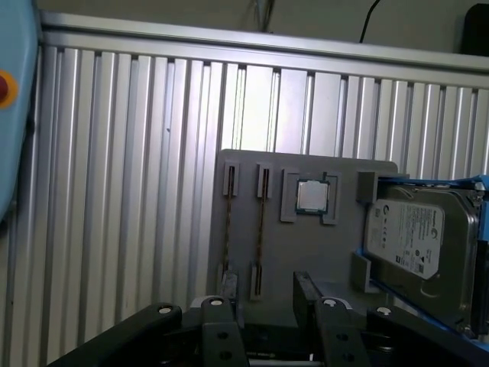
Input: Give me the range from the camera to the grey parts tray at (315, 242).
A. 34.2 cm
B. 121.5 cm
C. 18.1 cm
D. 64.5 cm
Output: A. 34.2 cm
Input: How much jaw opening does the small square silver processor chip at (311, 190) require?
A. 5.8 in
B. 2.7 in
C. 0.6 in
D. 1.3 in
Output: D. 1.3 in
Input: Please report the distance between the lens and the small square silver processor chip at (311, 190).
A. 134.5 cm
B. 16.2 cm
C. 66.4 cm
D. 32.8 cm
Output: D. 32.8 cm
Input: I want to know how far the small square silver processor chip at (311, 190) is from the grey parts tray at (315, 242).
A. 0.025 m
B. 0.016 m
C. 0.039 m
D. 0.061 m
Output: D. 0.061 m
